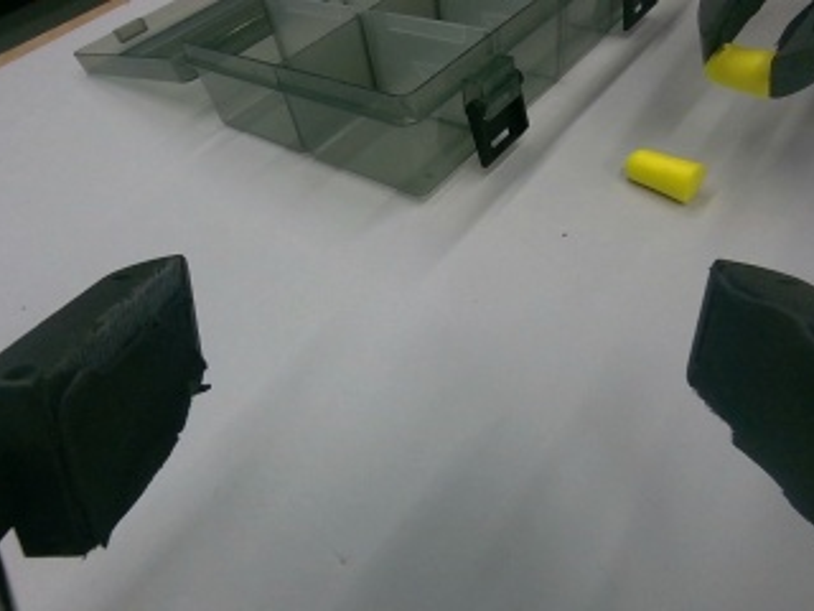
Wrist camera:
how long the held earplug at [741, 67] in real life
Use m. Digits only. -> 0.018
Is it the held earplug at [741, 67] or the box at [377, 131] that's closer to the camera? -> held earplug
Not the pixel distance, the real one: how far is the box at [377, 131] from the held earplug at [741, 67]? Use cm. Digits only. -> 11.3
